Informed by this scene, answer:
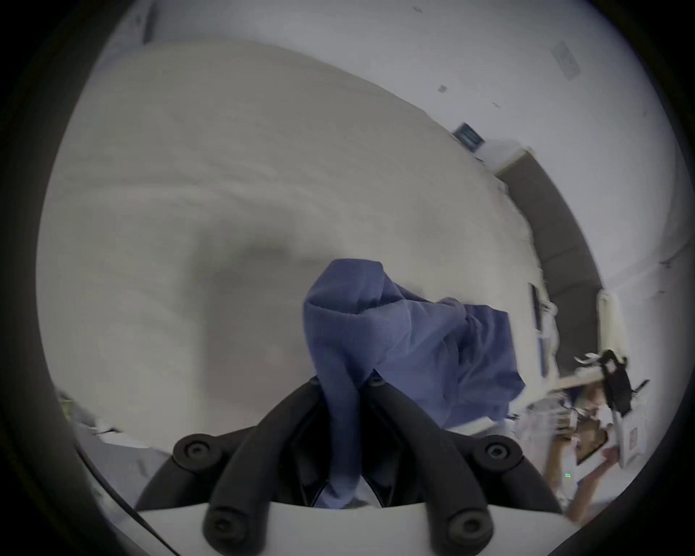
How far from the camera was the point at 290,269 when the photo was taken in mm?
198

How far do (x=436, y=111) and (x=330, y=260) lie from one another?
43.25 inches

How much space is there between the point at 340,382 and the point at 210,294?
140 millimetres

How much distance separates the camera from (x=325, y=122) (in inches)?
12.13

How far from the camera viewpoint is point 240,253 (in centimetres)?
17.9

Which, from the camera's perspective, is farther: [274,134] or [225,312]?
[274,134]

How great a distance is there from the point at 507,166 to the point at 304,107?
1.210 m

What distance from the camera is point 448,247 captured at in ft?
1.129

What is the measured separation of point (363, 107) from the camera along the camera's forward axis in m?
0.418

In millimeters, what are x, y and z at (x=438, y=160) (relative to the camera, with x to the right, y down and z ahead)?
(259, -340, 492)

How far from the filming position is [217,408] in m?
0.126

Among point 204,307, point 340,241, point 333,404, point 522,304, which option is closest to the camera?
point 333,404

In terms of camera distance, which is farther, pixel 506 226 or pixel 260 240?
pixel 506 226

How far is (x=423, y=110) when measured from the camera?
30.11 inches

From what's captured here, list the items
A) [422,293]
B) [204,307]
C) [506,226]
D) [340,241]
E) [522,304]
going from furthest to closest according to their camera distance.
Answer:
[506,226]
[522,304]
[422,293]
[340,241]
[204,307]

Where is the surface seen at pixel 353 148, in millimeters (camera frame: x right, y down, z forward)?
(9, -227, 313)

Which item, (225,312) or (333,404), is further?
(225,312)

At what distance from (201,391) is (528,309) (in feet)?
2.572

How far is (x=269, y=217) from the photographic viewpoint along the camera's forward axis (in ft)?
0.667

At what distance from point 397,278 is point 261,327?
0.173m

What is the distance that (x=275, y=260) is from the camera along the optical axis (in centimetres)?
19.4

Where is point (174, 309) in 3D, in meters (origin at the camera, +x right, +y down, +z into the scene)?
(-0.150, 0.027, 0.135)

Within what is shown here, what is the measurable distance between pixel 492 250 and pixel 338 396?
0.550m
